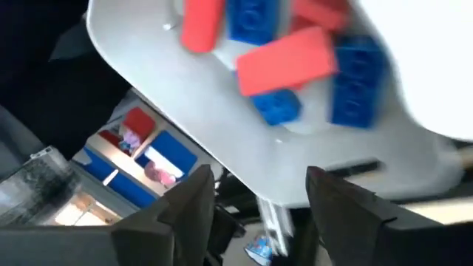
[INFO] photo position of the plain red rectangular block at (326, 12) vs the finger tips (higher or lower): higher
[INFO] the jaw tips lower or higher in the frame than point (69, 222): higher
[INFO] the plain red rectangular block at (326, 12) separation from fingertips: 11.0 cm
